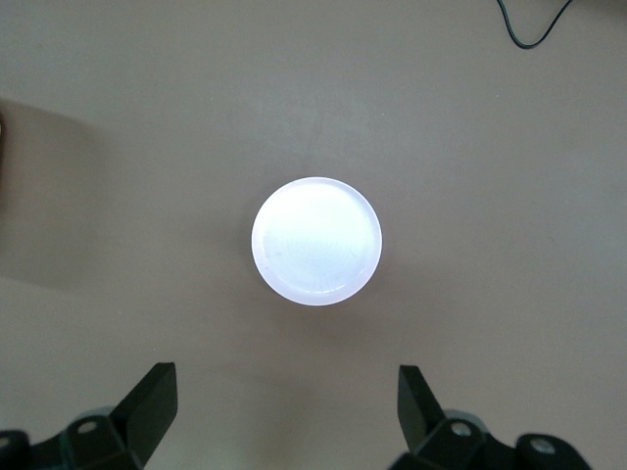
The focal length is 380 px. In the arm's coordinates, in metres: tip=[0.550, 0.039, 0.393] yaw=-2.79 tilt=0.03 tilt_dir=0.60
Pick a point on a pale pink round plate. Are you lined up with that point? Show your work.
Pale pink round plate: at (315, 240)
Spot straight below the gripper: (313, 245)
Gap right in the image ~ 0.003 m
Gap up in the image ~ 0.006 m
Image right, in the arm's axes = (cos(yaw), sin(yaw)) = (cos(-2.79), sin(-2.79)) = (-0.939, -0.344)
Image up, in the arm's axes = (-sin(yaw), cos(yaw)) = (0.344, -0.939)
Move = gap right * image right + gap up * image up = 0.003 * (-0.939, -0.344) + 0.006 * (0.344, -0.939) = (-0.001, -0.007) m
Goal = tip + move = (0.550, 0.039) + (-0.001, -0.007) = (0.549, 0.032) m
Length of the move = sqrt((-0.001)**2 + (-0.007)**2) = 0.007 m
Lined up (within 0.02 m)? 0.007 < 0.02, so yes
